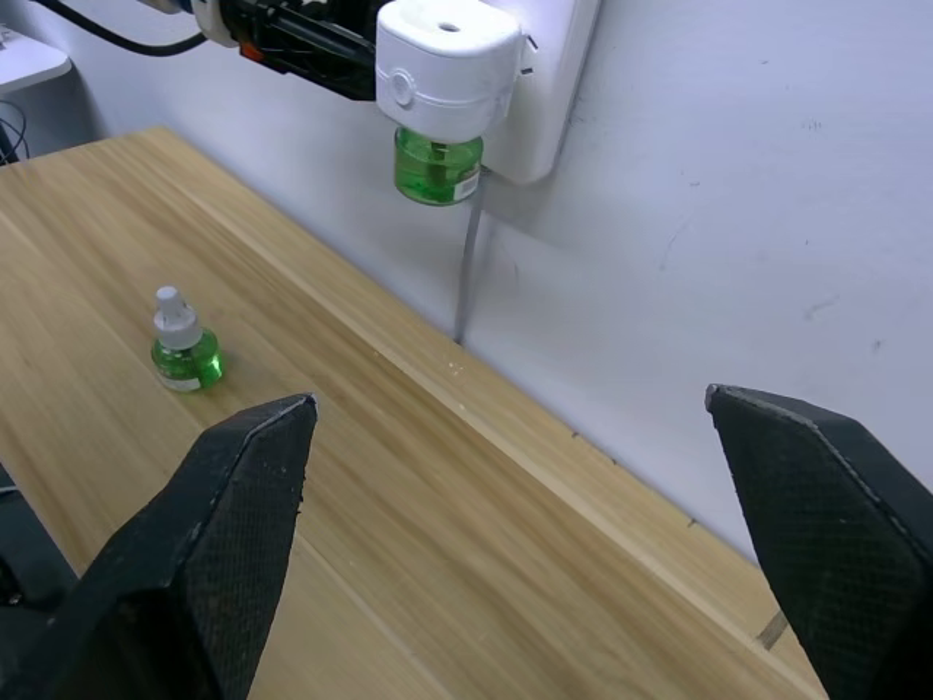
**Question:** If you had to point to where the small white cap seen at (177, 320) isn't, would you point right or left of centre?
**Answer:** right

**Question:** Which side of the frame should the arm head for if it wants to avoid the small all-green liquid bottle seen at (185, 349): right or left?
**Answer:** right

